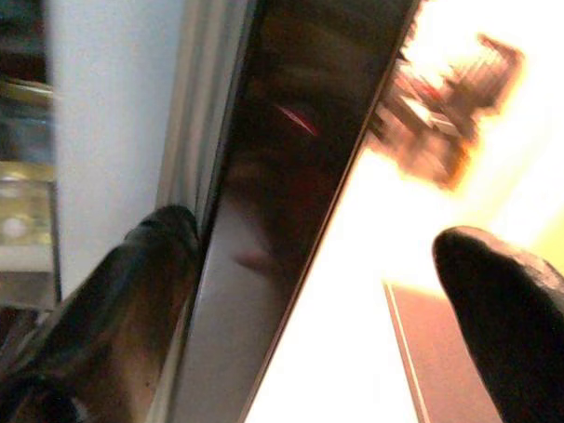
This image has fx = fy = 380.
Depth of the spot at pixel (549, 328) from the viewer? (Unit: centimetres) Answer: Roughly 6 centimetres.
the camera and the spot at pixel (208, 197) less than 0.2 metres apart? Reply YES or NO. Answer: YES.
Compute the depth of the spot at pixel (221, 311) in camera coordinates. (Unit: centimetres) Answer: Roughly 11 centimetres.
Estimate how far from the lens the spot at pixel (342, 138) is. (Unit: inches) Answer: Roughly 3 inches.
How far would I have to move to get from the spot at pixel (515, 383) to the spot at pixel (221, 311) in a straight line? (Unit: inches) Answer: Roughly 3 inches.
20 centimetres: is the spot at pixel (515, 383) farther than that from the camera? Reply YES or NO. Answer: NO.
